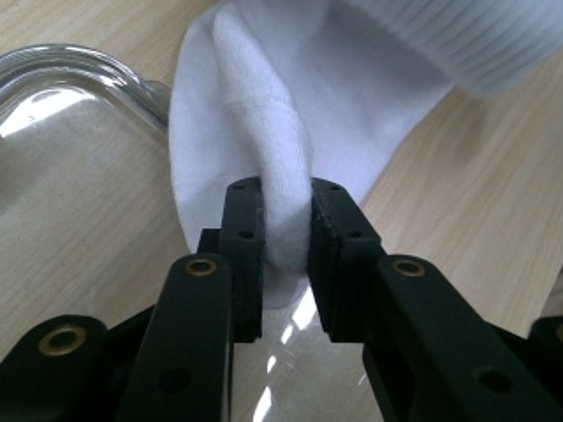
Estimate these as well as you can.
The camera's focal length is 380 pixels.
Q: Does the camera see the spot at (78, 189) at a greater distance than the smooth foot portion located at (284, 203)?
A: yep
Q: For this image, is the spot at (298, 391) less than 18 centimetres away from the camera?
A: yep
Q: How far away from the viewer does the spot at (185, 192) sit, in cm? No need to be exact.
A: The camera is 10 centimetres from the spot at (185, 192).
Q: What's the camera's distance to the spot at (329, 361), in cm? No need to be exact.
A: It's 13 centimetres away.
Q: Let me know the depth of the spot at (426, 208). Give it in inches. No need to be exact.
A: It's about 6 inches away.
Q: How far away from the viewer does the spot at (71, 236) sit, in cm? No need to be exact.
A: I'd say 11 centimetres.
